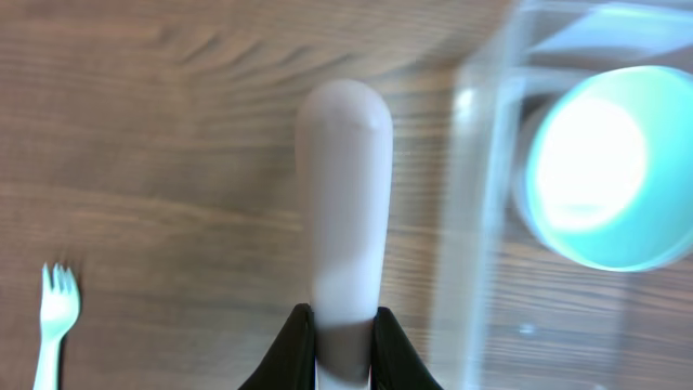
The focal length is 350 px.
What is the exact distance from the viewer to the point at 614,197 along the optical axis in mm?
251

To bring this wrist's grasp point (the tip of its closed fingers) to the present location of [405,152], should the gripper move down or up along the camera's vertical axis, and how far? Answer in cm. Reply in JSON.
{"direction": "up", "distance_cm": 6.6}

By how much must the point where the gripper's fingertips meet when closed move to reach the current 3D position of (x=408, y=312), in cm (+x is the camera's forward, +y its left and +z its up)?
(18.2, -4.9, -5.8)

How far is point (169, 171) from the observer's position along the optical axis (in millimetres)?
252

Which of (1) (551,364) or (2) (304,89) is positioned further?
(1) (551,364)

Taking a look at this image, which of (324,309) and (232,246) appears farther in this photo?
(232,246)

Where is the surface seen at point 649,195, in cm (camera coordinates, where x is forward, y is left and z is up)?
(23.9, -20.8, 0.0)

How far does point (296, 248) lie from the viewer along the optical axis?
0.870ft

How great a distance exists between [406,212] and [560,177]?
11.2 cm

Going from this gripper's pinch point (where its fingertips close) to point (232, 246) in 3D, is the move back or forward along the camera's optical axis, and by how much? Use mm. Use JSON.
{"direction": "forward", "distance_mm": 167}

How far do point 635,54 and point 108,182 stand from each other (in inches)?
15.73

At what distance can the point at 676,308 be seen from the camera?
29.3 centimetres

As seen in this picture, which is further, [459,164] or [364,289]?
[459,164]

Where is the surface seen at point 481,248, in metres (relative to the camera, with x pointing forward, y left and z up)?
(0.274, -0.105, -0.041)

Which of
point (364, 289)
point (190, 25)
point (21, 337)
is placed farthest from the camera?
point (21, 337)

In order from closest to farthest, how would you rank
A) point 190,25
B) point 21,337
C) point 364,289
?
point 364,289
point 190,25
point 21,337

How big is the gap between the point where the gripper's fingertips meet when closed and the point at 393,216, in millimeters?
176

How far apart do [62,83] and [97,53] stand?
33 millimetres

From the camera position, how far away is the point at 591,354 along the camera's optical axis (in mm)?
292

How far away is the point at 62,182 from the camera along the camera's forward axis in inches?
9.76

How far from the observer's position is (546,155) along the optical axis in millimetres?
246

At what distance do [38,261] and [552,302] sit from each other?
0.40 meters

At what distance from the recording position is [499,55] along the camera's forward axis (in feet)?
0.84

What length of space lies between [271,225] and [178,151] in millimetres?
85

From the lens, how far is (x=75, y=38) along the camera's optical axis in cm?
23.7

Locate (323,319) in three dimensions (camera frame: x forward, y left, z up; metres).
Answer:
(0.093, 0.006, -0.032)

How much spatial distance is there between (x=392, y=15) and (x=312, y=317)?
23.1cm
